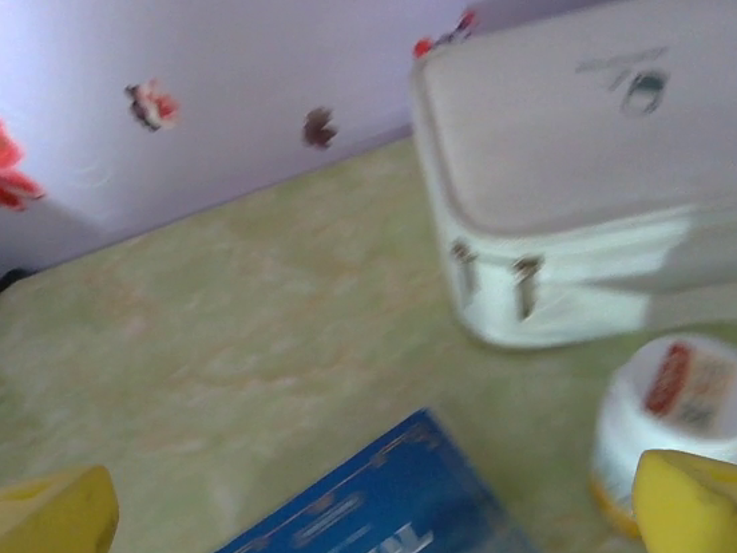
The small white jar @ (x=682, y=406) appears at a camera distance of 6.4 inches.
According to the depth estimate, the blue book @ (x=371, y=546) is 9.6 inches from the camera.
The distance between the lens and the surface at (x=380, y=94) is 18.9 inches.
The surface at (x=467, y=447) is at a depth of 11.0 inches.
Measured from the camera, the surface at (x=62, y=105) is 16.6 inches away.
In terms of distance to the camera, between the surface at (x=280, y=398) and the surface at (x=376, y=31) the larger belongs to the surface at (x=376, y=31).
